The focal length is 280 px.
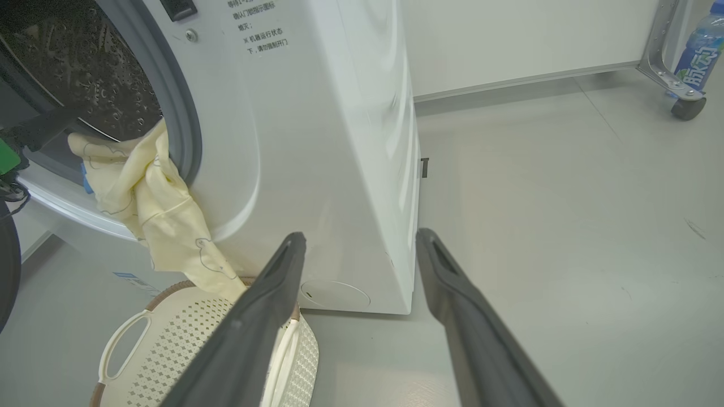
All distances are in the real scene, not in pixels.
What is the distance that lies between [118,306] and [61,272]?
1.290ft

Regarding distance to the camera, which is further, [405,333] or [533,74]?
[533,74]

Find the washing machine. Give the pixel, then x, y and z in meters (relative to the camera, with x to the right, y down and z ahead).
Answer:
(328, 141), at (-0.023, -0.047, 0.212)

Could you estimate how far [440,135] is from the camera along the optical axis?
75.2 cm

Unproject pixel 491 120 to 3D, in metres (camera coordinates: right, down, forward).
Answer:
(0.359, -0.221, 0.739)

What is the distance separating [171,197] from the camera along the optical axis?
0.303m

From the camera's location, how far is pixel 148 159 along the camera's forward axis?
0.976ft

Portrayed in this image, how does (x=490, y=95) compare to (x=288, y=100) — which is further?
(x=490, y=95)

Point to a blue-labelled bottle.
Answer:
(698, 48)

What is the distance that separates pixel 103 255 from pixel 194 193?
12.35 inches

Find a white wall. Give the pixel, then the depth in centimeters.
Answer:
(508, 39), 61.3 centimeters

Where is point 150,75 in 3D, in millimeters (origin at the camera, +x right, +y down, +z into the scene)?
(-168, -102, 218)

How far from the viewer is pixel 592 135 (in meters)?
0.605

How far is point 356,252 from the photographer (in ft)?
1.046

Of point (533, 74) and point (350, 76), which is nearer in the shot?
point (350, 76)

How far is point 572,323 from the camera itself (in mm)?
377

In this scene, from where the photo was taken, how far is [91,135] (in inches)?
14.96

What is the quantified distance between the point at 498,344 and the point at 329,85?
0.169 meters

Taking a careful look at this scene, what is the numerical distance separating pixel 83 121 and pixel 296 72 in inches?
15.94

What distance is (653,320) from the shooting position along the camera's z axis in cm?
35.0
